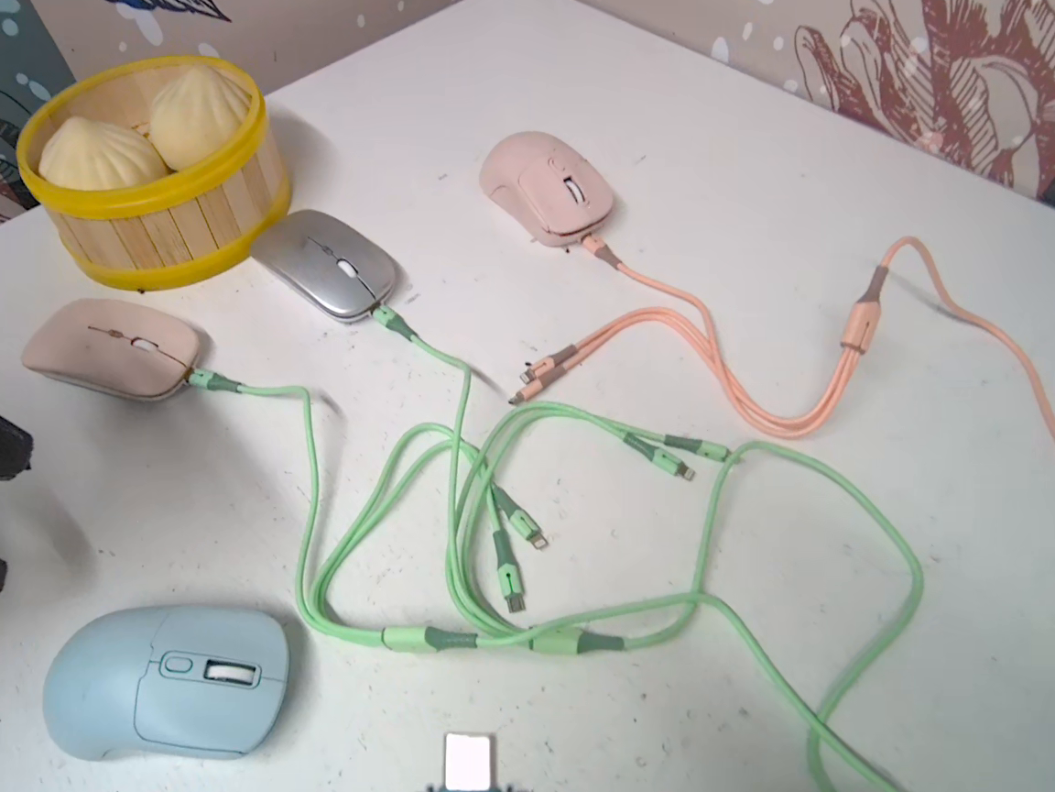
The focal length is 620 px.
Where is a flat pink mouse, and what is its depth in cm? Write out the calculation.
Pixel: (114, 351)
Edges: (102, 392), (128, 302)
Size in pixels = √((128 - 102)² + (392 - 302)²) = 94 px
Real size ≈ 5.7 cm
Depth = focal length · real size / size in pixels = 620 · 5.7 / 94 = 37.6 cm
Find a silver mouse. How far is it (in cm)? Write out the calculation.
Pixel: (329, 264)
Edges: (303, 296), (353, 229)
Size in pixels = √((353 - 303)² + (296 - 229)²) = 84 px
Real size ≈ 5.6 cm
Depth = focal length · real size / size in pixels = 620 · 5.6 / 84 = 41.3 cm
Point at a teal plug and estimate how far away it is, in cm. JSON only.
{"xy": [468, 757], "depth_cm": 9.1}
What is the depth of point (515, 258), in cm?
41.6
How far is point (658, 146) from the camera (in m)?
0.473
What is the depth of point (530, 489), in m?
0.323
